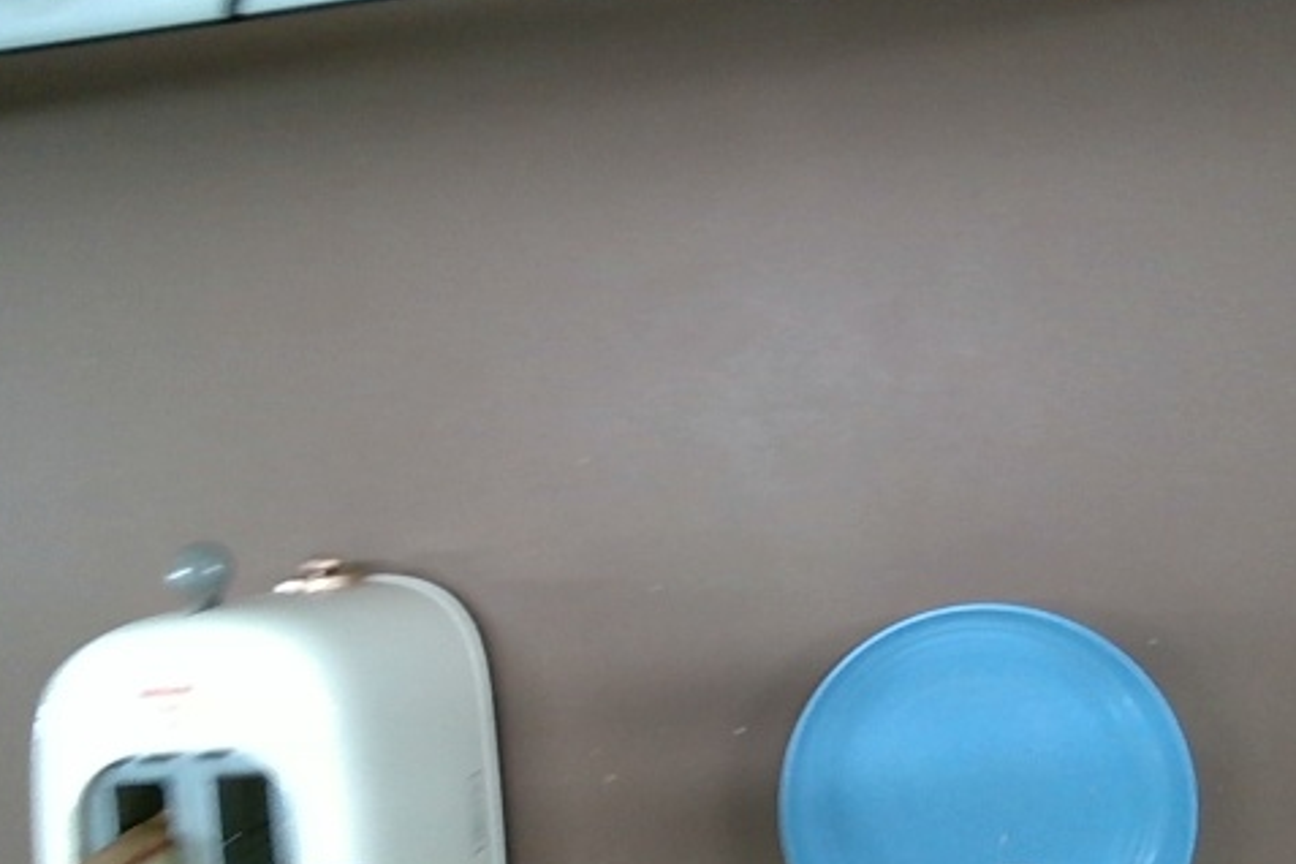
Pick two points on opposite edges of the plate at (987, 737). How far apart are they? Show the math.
Physical size ~ 19.8 cm
Edge pixels: (786, 860), (1186, 746)
Size in the image = sqrt((1186 - 786)**2 + (860 - 746)**2) = 416 px
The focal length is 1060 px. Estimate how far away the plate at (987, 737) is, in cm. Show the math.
Depth = focal length * physical size / size in the image = 1060 * 19.8 / 416 = 50.5 cm
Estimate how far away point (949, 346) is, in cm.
52.8
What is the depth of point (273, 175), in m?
0.556
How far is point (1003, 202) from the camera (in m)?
0.525
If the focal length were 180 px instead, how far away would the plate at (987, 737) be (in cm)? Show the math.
Depth = focal length * physical size / size in the image = 180 * 19.8 / 416 = 8.6 cm
